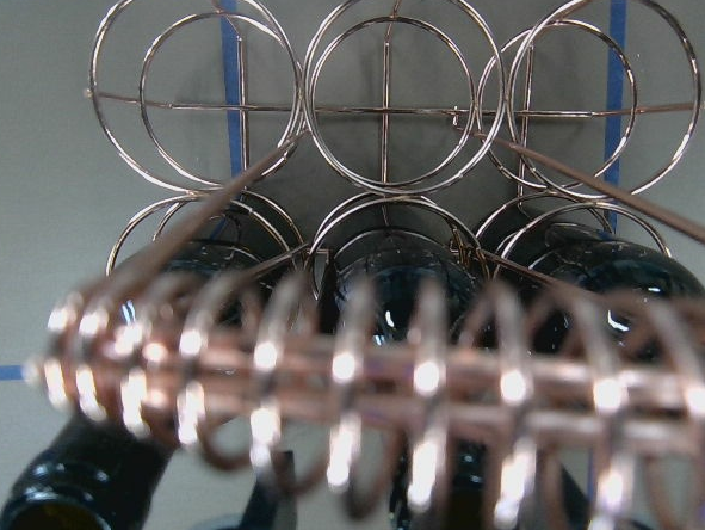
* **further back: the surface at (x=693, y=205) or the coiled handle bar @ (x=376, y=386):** The surface at (x=693, y=205).
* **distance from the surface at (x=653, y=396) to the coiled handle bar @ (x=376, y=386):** 56 mm.
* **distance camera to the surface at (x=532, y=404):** 110 mm.
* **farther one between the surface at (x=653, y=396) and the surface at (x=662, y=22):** The surface at (x=662, y=22).
